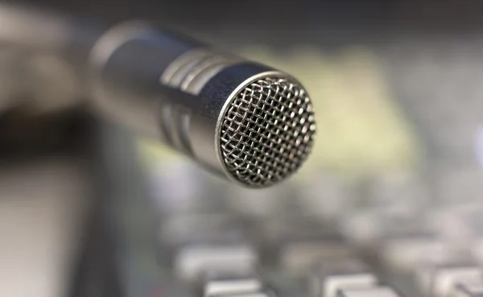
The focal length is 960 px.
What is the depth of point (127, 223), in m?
0.223
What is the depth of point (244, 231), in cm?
21.9
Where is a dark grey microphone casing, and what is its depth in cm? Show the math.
Position in the image: (204, 103)
Edges: (91, 53), (310, 150)
Apparent span = √((310 − 91)² + (150 − 53)²) = 240 px
Physical span ≈ 4.3 cm
Depth = focal length × physical span ÷ apparent span = 960 × 4.3 ÷ 240 = 17.2 cm
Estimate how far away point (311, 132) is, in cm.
17.5
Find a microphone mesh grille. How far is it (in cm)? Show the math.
Position in the image: (267, 131)
Edges: (244, 183), (290, 80)
Apparent span = √((290 − 244)² + (183 − 80)²) = 113 px
Physical span ≈ 2.0 cm
Depth = focal length × physical span ÷ apparent span = 960 × 2.0 ÷ 113 = 17.0 cm
